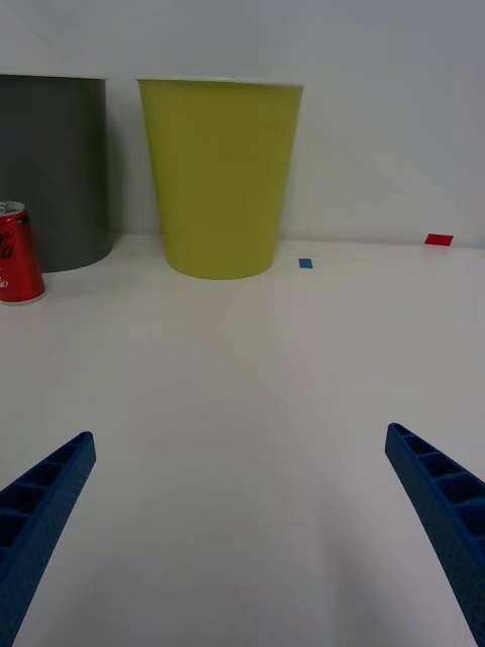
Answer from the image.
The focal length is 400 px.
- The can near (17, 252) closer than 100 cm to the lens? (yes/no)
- Yes
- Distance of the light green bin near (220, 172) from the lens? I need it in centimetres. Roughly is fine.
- From where the picture was taken, the light green bin near (220, 172) is about 44 cm away.
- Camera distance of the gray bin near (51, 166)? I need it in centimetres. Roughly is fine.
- The camera depth at the gray bin near (51, 166) is 46 cm.
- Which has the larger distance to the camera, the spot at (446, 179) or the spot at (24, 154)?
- Of the spot at (446, 179) and the spot at (24, 154), the one with the larger depth is the spot at (446, 179).
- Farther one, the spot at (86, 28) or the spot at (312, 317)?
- Between the spot at (312, 317) and the spot at (86, 28), the one that lies farther from the camera is the spot at (86, 28).
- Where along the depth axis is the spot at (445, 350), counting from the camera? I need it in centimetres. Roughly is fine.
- Seen from the camera, the spot at (445, 350) lies at a depth of 40 cm.
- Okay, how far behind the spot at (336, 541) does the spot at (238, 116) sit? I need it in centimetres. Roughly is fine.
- Taking the spot at (336, 541) as the reference, the spot at (238, 116) is farther away by 18 cm.
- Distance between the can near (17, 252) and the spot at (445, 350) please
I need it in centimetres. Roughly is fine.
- The 3D distance between the can near (17, 252) and the spot at (445, 350) comes to 46 cm.
